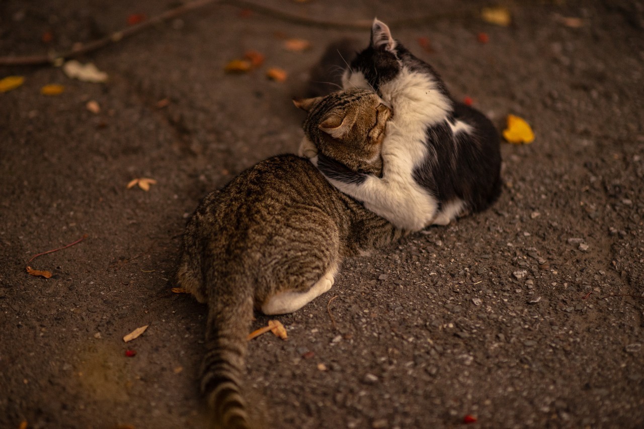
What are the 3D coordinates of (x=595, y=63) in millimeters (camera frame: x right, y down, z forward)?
(2867, -1585, 5215)

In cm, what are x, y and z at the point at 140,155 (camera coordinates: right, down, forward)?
(-156, -50, 427)

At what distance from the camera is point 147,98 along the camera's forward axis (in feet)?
15.7

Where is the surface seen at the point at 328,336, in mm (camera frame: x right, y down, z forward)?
(39, 703, 2867)

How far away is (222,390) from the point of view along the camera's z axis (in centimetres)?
231

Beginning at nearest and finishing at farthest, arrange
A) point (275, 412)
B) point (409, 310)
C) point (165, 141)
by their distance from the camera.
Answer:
point (275, 412) < point (409, 310) < point (165, 141)

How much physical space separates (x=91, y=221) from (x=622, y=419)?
355 centimetres

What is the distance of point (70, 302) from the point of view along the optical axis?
3.10m

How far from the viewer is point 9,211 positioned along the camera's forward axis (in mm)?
3746

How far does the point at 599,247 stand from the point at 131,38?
496 centimetres

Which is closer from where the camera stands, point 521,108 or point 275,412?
point 275,412

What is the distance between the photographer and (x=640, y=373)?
2.60m

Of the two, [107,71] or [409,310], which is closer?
[409,310]

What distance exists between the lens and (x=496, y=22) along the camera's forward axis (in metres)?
5.79

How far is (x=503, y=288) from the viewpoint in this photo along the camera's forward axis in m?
3.18

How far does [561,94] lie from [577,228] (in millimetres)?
1873

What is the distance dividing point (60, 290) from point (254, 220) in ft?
4.71

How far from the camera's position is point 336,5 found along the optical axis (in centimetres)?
593

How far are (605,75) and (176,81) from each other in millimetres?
4342

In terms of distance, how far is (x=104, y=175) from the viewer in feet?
13.4

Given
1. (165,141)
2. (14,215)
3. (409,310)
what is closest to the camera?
(409,310)

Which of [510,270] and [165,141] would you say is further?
[165,141]

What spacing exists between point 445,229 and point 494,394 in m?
1.35
